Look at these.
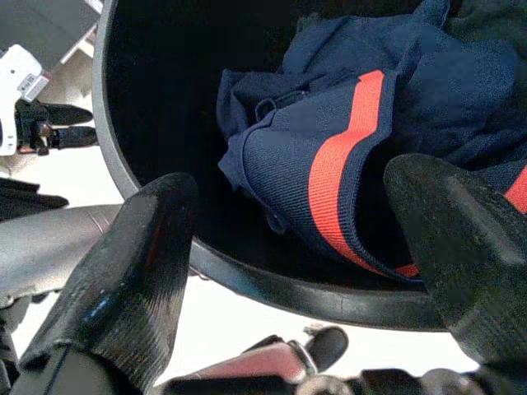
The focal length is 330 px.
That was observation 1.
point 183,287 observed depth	8.2 centimeters
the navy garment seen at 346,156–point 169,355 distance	8.3 centimeters
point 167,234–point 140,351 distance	2.3 centimeters
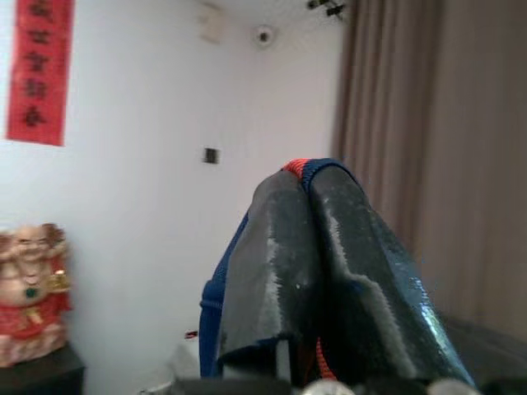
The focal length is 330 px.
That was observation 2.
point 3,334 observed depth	101.6 centimeters
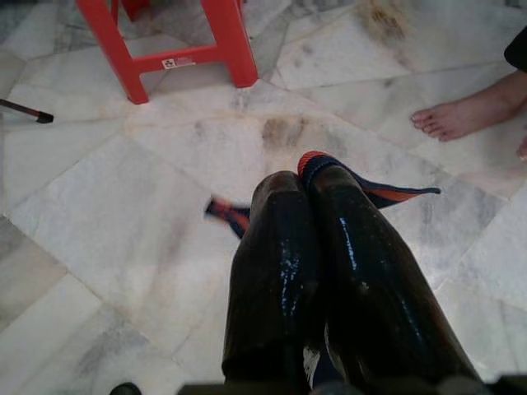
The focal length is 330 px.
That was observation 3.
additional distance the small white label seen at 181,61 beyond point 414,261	69.3 centimeters
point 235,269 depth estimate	7.6 centimeters
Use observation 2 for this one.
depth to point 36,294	107.7 centimeters
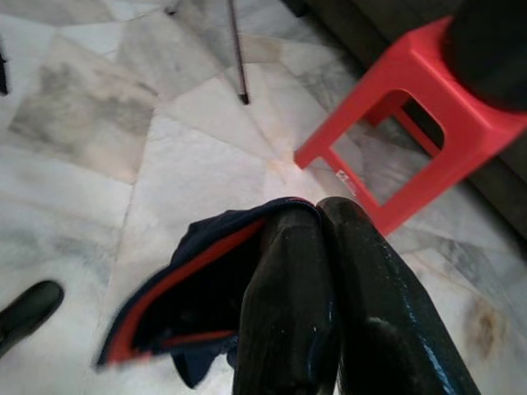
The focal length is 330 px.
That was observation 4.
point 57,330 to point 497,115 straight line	89.1 centimeters
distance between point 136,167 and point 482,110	74.1 centimeters
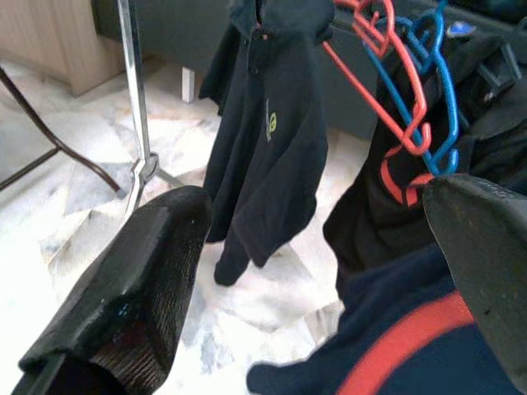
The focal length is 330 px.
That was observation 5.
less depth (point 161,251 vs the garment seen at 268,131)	point 161,251
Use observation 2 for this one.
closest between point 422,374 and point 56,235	point 422,374
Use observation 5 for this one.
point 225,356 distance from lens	80.3 centimeters
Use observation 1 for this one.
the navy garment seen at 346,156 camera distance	11.8 centimeters
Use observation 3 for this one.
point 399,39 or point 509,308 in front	point 509,308
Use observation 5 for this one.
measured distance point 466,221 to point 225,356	83.2 centimeters
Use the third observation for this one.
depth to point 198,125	82.8 centimeters
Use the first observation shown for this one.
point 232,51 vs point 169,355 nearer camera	point 169,355
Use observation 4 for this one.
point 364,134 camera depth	106.5 centimeters
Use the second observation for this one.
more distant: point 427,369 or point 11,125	point 11,125
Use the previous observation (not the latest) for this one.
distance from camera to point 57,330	63.9 centimeters
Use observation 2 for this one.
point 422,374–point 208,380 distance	4.0 centimeters
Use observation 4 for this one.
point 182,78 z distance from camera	98.2 centimeters
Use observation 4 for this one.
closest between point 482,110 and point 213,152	point 482,110
